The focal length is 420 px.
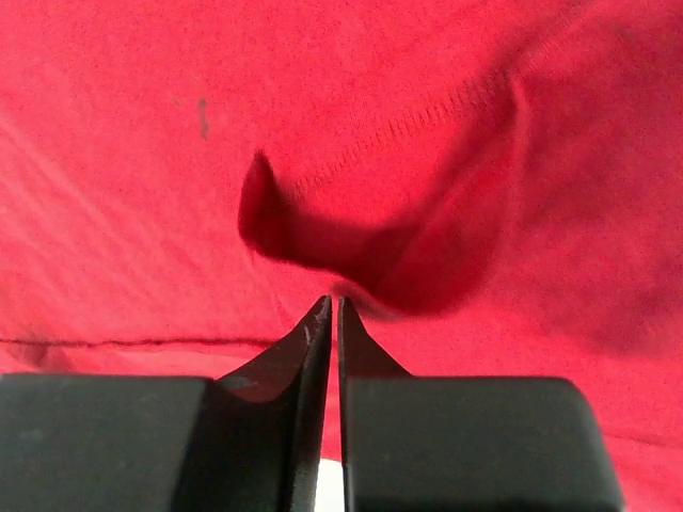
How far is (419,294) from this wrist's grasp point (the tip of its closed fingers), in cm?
4.1

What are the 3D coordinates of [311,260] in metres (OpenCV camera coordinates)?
(-0.018, 0.003, 0.186)

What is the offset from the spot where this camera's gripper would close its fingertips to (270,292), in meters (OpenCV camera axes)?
(-0.034, 0.001, 0.058)

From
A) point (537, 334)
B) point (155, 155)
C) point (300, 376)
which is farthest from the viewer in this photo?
point (155, 155)

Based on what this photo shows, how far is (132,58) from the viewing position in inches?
6.37

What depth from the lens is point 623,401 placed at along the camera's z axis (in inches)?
6.58

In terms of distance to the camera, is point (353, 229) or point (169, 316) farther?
point (169, 316)

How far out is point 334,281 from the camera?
173mm

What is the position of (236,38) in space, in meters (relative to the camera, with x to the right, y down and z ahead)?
(-0.040, -0.074, 0.143)

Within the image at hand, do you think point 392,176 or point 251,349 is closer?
point 392,176

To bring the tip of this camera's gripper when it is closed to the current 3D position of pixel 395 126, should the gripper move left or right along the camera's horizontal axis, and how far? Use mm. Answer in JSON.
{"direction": "right", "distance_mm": 21}

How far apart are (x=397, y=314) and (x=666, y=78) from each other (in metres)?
0.118

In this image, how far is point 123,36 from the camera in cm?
15.8

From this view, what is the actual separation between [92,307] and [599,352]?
29.3 centimetres

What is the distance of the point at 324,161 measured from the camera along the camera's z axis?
15.6 cm

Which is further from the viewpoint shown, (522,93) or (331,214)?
(331,214)

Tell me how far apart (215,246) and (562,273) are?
15.2 centimetres

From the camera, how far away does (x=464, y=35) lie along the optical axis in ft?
0.389

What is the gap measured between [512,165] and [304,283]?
3.74 inches

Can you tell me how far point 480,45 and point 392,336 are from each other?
4.86 inches

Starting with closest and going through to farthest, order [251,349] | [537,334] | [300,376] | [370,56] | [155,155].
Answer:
1. [300,376]
2. [370,56]
3. [537,334]
4. [155,155]
5. [251,349]

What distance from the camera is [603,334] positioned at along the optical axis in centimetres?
15.3

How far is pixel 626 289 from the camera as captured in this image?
0.463 ft

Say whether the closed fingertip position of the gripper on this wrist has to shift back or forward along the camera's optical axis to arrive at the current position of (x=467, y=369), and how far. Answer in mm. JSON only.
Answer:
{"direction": "forward", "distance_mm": 39}

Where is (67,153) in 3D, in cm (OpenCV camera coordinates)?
(-14.0, -4.9, 20.4)

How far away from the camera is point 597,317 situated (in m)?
0.150
